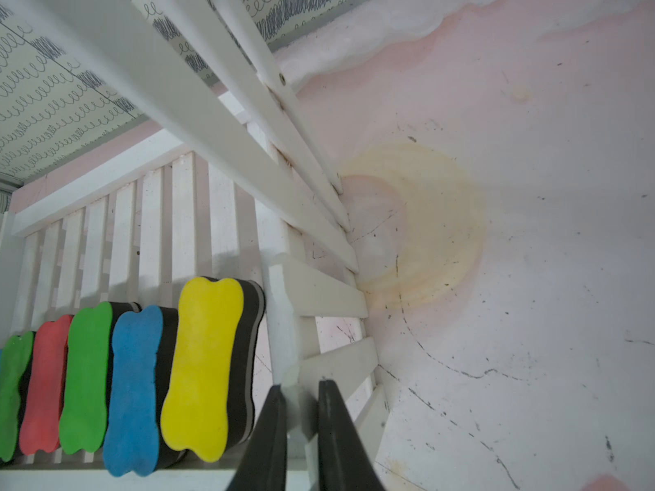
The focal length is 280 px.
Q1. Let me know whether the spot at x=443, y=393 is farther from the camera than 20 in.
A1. no

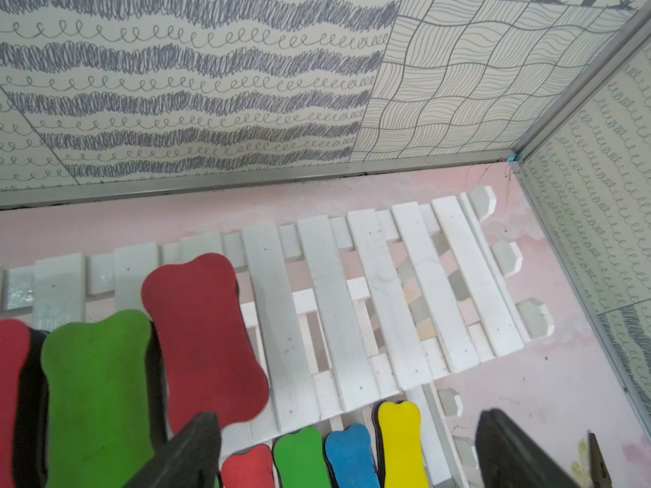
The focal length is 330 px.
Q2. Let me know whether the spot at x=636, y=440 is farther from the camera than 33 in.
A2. no

